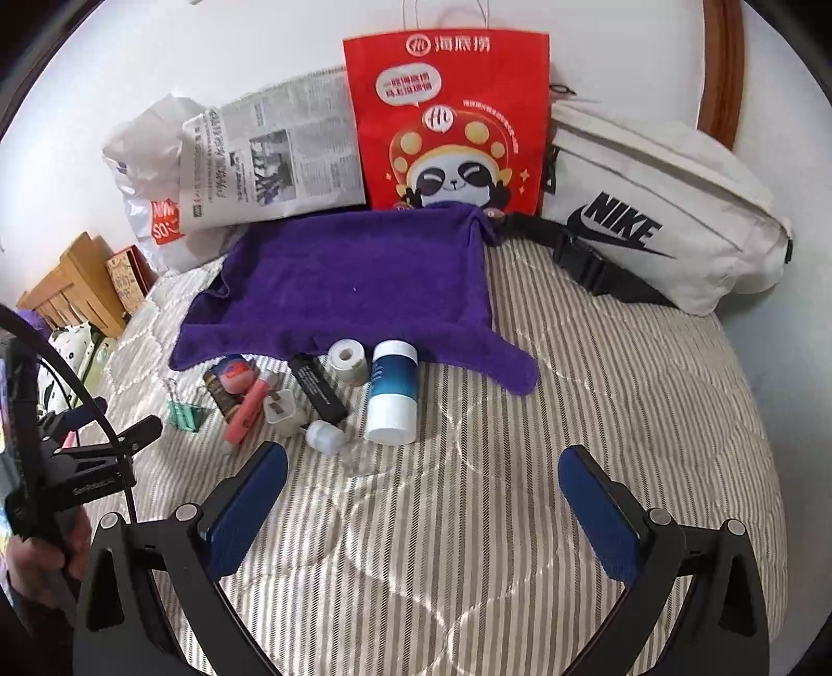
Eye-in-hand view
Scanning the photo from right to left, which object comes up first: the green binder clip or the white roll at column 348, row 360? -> The white roll.
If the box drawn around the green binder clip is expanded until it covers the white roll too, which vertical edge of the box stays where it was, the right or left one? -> Left.
